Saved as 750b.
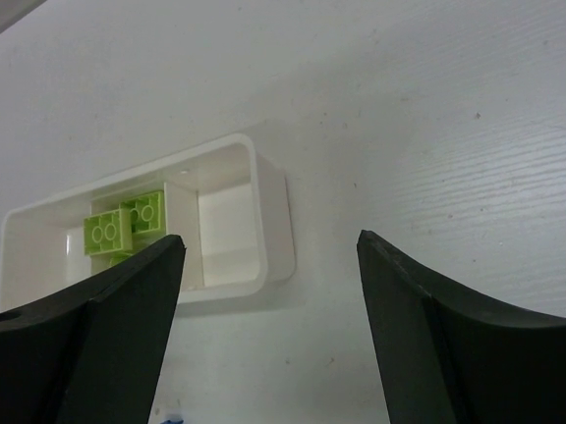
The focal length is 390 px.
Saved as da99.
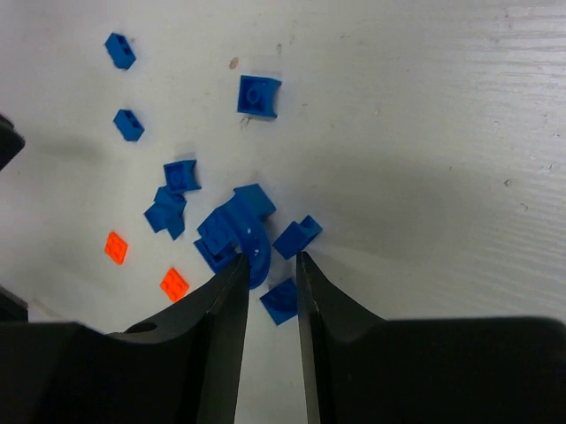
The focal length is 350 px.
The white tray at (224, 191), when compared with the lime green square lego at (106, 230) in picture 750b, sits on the right.
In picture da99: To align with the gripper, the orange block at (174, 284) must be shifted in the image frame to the right.
